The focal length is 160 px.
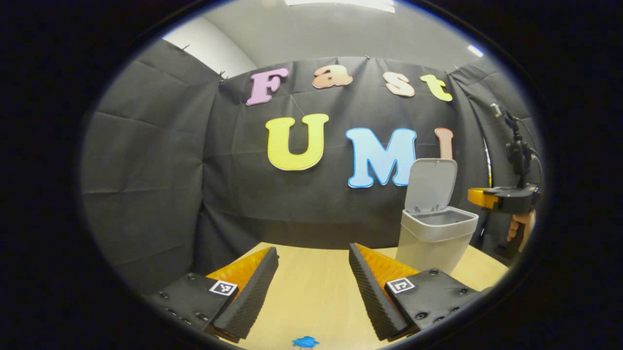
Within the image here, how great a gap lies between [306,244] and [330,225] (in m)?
0.183

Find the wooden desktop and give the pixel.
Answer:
(316, 301)

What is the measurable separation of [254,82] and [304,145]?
683 millimetres

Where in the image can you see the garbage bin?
(435, 238)

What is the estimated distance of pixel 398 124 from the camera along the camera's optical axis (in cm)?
71.1

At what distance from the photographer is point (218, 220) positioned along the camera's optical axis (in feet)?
2.879

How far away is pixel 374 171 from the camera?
0.726 metres

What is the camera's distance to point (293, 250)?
0.752 meters

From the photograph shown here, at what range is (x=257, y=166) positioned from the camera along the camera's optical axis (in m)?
0.820

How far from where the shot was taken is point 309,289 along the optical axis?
16.33 inches

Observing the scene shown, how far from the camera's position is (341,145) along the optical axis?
2.490 feet

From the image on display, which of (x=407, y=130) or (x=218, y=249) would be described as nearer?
(x=407, y=130)

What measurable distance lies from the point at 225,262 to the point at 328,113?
1.313m

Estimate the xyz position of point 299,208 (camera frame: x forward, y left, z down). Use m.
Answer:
(0.786, 0.058, 0.163)

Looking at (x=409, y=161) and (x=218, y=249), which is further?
(x=218, y=249)

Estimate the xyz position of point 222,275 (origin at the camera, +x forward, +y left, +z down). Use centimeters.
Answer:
(7.8, 6.3, 7.6)

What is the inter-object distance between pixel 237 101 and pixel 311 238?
3.613 ft

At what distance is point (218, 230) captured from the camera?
2.886 ft
